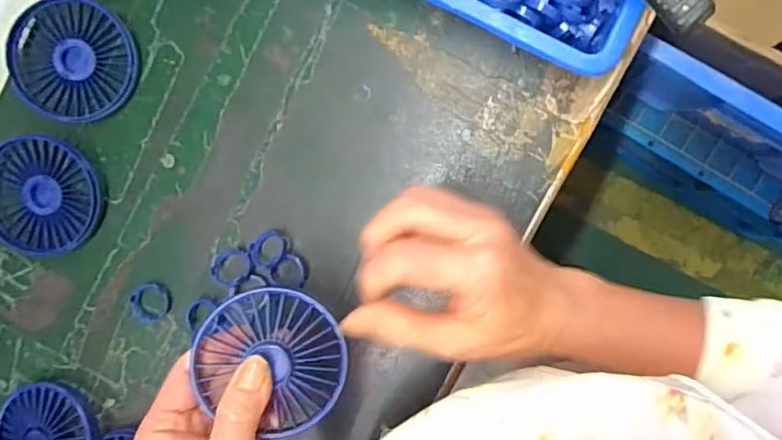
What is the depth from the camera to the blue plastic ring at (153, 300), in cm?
43.9
